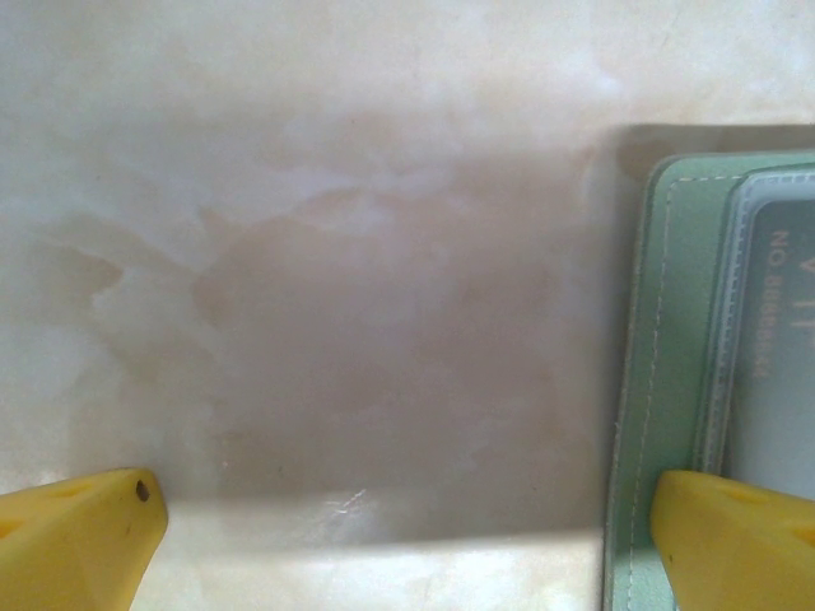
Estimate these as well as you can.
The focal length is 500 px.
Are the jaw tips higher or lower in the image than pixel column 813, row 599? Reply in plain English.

The jaw tips are higher in the image.

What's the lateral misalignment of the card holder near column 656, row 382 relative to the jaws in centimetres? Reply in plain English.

Probably 4.3 cm right.

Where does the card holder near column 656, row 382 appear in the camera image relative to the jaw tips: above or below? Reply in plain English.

In the camera image, the card holder near column 656, row 382 is above the jaw tips.

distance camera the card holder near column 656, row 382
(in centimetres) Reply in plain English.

About 8.5 cm from the camera.

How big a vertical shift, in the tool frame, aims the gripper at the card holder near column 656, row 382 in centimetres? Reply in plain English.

2.4 cm up in the wrist view.

